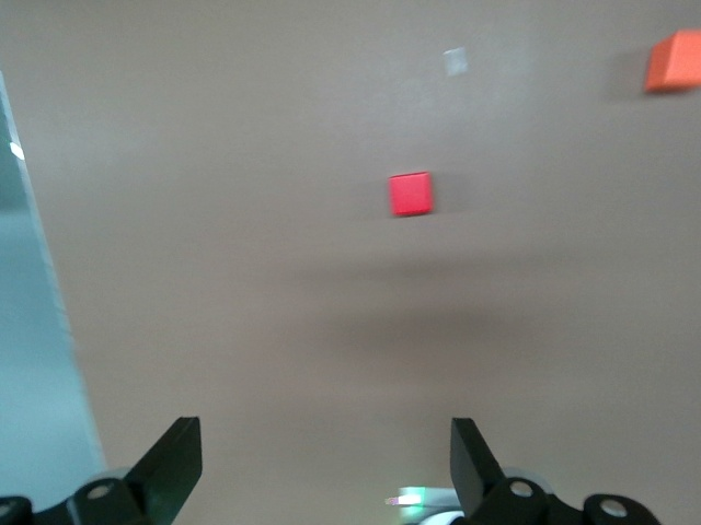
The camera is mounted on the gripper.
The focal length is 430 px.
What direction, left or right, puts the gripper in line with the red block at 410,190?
right
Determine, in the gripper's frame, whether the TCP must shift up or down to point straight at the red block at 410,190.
up
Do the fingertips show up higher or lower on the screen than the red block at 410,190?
lower
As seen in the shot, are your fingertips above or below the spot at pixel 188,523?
above
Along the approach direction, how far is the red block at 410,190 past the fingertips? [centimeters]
about 37.8 centimeters
